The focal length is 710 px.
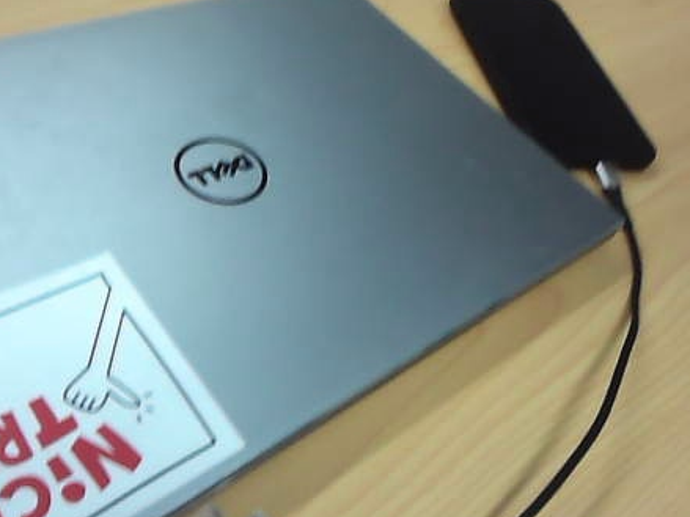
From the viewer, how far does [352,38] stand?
0.40 metres

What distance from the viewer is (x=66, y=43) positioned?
0.33m

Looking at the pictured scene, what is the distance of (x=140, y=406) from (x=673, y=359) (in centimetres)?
23.8

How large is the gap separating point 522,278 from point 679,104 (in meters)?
0.25

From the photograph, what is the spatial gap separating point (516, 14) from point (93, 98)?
294 millimetres

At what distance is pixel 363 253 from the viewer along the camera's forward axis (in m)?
0.30

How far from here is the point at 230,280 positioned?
26.8 centimetres

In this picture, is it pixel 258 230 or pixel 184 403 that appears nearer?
pixel 184 403

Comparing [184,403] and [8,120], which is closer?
[184,403]

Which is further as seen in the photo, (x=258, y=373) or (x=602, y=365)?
(x=602, y=365)

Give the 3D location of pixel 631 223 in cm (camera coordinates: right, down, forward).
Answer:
(14.8, -1.8, 38.3)

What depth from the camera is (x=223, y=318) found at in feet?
0.84

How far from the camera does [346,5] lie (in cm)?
41.7

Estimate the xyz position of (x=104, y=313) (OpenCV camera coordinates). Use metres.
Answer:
(-0.084, 0.019, 0.244)

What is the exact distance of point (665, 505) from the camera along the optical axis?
0.28 metres

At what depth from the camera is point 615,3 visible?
1.826 ft

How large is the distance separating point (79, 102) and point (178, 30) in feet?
0.25

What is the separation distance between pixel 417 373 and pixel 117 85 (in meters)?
0.18

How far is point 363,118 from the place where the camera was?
0.35 m

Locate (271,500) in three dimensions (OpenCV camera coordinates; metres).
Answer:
(-0.025, 0.081, 0.239)

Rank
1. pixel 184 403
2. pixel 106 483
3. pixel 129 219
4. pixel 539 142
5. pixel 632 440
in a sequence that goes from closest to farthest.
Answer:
1. pixel 106 483
2. pixel 184 403
3. pixel 129 219
4. pixel 632 440
5. pixel 539 142

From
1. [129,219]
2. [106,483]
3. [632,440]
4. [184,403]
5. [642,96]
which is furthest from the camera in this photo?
[642,96]

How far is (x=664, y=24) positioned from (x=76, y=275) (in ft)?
1.60
